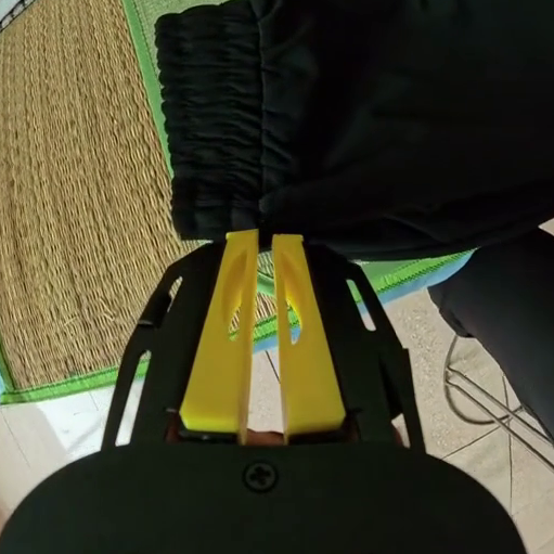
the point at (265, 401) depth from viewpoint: 111.0 centimetres
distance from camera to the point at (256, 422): 110.4 centimetres
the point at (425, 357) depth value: 108.9 centimetres
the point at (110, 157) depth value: 31.9 centimetres
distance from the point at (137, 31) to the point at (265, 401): 115.3 centimetres
